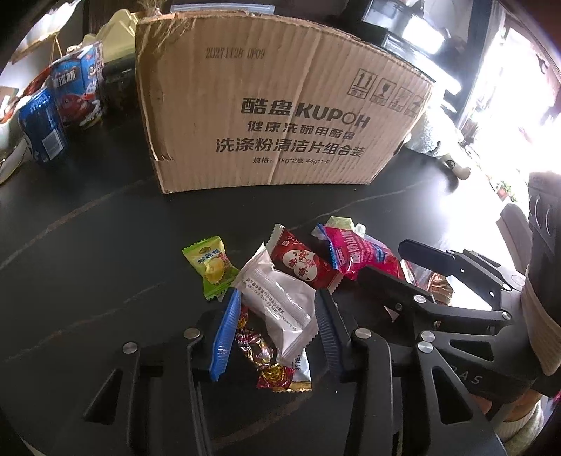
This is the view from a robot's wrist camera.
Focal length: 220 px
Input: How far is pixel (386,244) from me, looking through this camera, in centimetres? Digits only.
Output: 20.4
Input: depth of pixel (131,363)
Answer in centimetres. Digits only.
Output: 5.4
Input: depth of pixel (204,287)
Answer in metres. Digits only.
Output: 0.140
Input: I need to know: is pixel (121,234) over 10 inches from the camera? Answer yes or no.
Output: no
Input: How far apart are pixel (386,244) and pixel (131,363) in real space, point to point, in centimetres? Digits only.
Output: 22.6
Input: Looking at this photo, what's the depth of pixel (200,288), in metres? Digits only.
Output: 0.145
